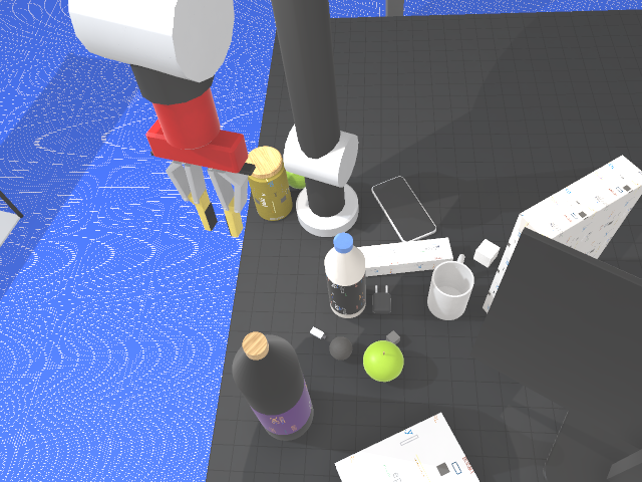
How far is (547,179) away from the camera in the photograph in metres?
1.143

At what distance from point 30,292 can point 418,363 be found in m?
1.646

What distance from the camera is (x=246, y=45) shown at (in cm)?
269.6

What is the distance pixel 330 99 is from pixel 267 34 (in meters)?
2.069

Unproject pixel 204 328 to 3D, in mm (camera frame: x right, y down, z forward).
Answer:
(-403, 302, 1913)

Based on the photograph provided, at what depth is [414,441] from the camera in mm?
865

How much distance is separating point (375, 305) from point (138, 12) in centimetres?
67.9

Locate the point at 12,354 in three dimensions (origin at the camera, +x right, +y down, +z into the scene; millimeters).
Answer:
(-1064, 393, 1915)

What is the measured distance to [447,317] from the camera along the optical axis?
986 mm

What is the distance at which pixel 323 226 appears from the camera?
1081 millimetres

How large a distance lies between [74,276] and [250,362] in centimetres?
161.4

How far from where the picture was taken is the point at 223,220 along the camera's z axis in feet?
7.060

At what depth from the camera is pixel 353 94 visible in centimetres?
131.6

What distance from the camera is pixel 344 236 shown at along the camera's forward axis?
0.855m

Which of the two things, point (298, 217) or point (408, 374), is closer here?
point (408, 374)

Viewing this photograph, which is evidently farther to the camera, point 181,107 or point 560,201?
point 560,201

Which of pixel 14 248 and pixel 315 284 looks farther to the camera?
pixel 14 248

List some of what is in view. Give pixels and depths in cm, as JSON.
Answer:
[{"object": "block", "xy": [487, 253], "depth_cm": 102.5}, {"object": "box", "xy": [406, 256], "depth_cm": 103.1}, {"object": "ball", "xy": [340, 347], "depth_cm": 94.2}, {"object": "phone", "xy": [403, 210], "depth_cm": 111.9}]
